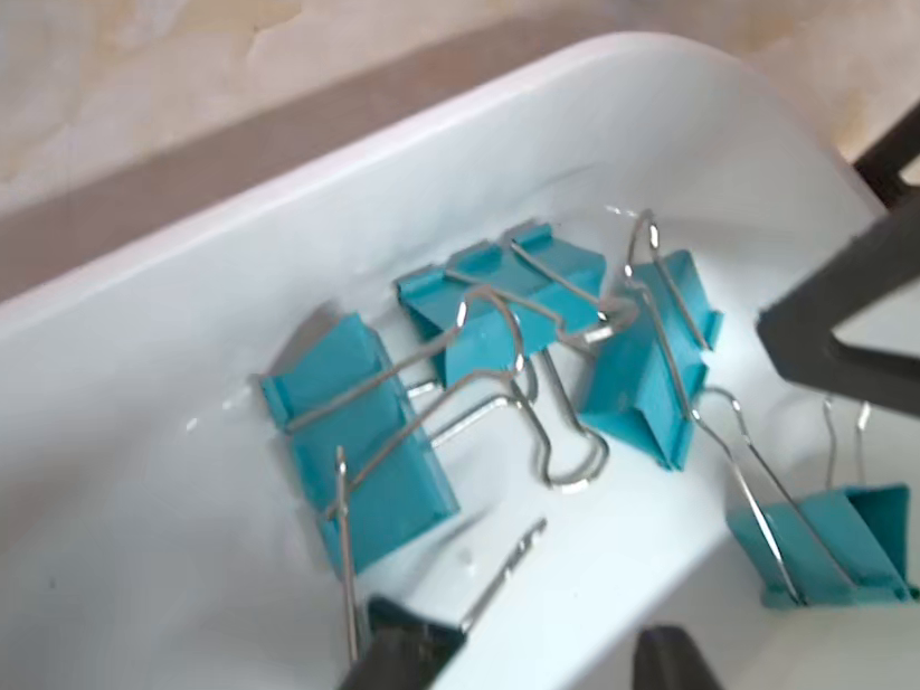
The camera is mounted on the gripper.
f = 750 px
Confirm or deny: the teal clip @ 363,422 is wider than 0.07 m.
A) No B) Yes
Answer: A) No
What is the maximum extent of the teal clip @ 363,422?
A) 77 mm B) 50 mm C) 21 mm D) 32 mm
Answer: B) 50 mm
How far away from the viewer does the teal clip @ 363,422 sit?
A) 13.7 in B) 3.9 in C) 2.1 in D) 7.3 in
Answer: D) 7.3 in
